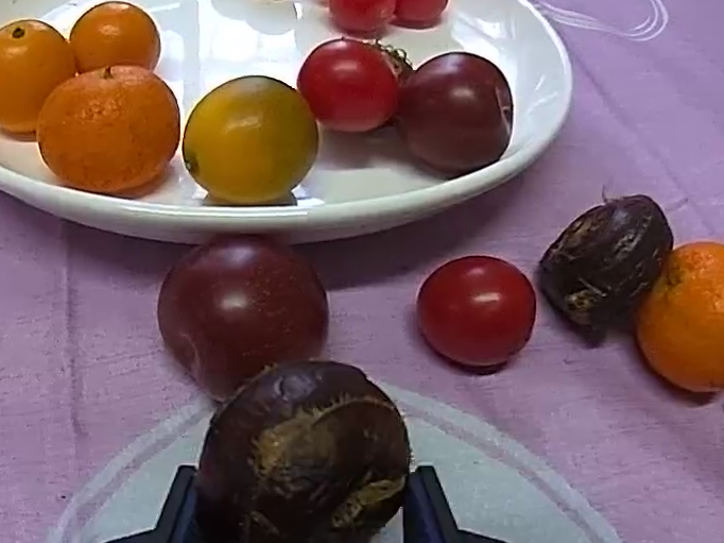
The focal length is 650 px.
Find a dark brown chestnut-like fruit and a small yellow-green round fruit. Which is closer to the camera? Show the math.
Dark brown chestnut-like fruit: at (304, 458), depth: about 9.8 cm
Small yellow-green round fruit: at (251, 136), depth: about 17.3 cm
Depths: 9.8 < 17.3
Closer to the camera: dark brown chestnut-like fruit
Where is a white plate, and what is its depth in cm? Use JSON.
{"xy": [197, 60], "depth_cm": 25.3}
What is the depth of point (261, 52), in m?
0.259
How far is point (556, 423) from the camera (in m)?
0.171
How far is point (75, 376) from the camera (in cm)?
16.7
